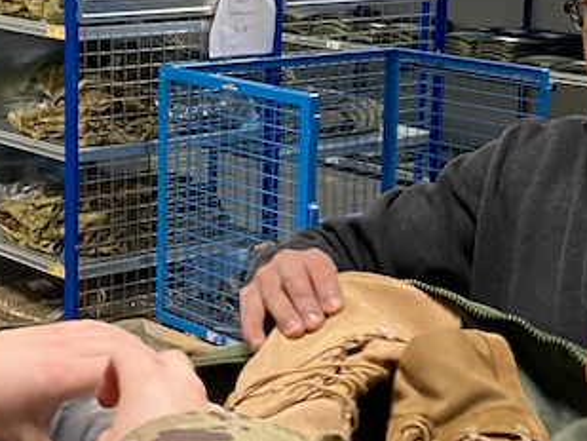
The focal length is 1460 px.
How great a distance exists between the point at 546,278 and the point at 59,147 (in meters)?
2.91

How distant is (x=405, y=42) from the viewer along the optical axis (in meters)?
5.50

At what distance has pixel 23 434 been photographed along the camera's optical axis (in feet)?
3.51

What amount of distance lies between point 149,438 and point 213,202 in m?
3.48

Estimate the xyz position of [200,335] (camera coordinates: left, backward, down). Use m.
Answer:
(0.26, -4.07, 0.32)

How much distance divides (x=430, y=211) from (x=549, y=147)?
0.71ft

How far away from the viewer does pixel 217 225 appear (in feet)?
14.0

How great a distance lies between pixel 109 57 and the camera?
4.71 meters

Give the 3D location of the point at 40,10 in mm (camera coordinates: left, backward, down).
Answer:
(813, -4814, -675)

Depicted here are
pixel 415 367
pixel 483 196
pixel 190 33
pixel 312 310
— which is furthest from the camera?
pixel 190 33

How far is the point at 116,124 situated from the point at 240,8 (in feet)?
1.78

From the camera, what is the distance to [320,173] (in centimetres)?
452

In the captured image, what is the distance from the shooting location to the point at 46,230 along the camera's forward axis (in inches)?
195

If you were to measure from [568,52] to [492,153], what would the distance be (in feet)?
13.6

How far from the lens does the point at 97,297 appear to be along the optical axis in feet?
16.2

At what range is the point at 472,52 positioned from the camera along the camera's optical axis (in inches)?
250

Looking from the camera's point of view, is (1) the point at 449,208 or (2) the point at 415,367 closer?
(2) the point at 415,367

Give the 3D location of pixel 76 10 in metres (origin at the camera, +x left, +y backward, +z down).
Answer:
(0.65, -4.47, -0.63)

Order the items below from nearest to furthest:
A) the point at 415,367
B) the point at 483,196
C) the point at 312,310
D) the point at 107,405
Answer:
the point at 107,405 → the point at 415,367 → the point at 312,310 → the point at 483,196

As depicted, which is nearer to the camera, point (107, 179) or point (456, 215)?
point (456, 215)

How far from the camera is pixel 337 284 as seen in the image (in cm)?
159

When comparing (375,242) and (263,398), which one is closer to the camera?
(263,398)

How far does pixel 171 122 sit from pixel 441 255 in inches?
79.7
